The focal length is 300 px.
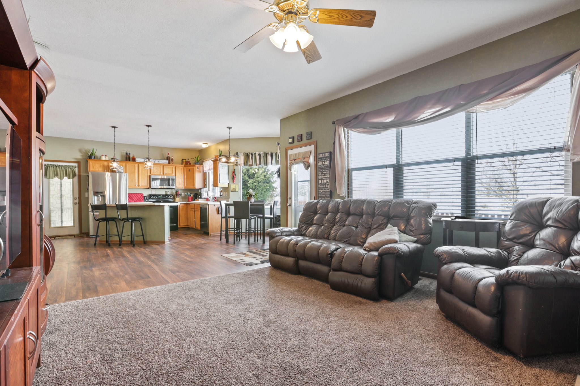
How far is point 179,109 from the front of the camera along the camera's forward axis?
226 inches

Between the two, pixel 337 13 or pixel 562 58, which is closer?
pixel 337 13

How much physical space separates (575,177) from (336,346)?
2.62 m

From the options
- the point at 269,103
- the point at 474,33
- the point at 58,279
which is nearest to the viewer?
the point at 474,33

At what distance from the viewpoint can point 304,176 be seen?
596 centimetres

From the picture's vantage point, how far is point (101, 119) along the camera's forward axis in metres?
6.35

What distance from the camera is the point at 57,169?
795cm

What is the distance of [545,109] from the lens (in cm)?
295

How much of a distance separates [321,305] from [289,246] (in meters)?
1.15

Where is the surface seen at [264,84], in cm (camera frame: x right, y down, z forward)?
(-38, -161, 448)

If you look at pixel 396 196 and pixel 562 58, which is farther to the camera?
pixel 396 196

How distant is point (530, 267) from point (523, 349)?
50cm

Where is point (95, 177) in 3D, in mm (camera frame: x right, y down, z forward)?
(-5195, -409, 8094)

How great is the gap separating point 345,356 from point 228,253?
378 cm

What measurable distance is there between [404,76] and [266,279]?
10.7 feet

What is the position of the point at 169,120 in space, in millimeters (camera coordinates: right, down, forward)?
(-2590, -1568, 6516)

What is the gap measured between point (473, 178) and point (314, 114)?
9.84 ft

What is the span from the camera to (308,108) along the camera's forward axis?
570 cm

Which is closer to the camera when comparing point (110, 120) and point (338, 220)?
point (338, 220)

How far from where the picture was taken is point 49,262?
233 cm

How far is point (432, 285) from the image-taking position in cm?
343

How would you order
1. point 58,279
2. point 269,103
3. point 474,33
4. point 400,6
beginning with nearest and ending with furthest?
point 400,6 → point 474,33 → point 58,279 → point 269,103

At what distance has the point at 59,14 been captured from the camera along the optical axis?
2.68m
